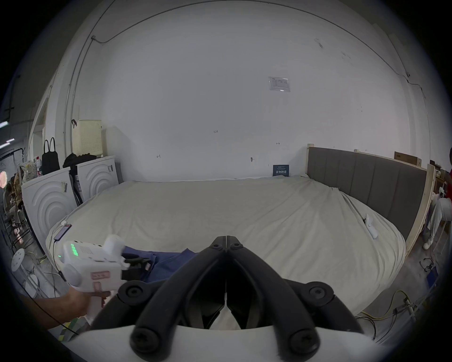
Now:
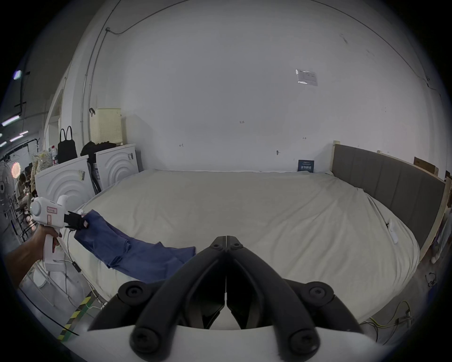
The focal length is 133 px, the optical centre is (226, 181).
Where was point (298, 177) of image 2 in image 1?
[273, 182]
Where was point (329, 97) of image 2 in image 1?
[302, 102]
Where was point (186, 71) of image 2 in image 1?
[163, 83]
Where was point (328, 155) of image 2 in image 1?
[302, 158]
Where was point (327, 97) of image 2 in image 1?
[300, 102]
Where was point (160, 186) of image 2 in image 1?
[137, 197]
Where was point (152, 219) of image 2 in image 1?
[128, 227]
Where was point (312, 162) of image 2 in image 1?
[287, 166]
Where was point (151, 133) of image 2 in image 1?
[130, 145]
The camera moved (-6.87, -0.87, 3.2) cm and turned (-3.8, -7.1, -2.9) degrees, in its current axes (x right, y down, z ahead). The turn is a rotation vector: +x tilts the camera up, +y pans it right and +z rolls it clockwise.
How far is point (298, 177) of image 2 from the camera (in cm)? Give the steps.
Match in image 1: (273, 182)
Lens distortion: too large to triangulate
Estimated depth ≈ 98.0 cm
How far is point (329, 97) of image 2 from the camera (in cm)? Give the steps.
Match in image 1: (302, 102)
Lens distortion: too large to triangulate
Estimated depth ≈ 90.0 cm
